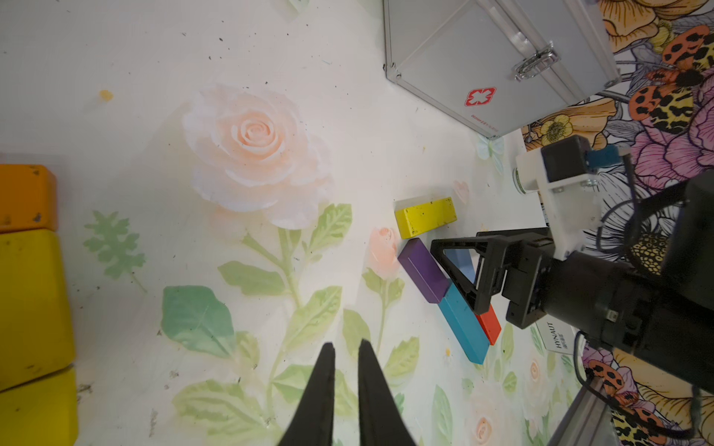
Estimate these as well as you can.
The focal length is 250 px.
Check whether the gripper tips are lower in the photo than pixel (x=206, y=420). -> no
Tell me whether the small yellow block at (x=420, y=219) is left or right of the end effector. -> right
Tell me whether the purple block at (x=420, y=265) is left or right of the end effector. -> right
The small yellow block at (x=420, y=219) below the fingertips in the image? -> no
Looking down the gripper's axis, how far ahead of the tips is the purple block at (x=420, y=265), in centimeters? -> 14.3
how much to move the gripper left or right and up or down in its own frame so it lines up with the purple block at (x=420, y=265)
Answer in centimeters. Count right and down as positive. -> [7.2, 6.8]
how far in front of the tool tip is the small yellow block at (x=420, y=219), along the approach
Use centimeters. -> 17.6
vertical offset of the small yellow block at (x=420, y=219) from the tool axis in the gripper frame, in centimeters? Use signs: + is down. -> 3.6
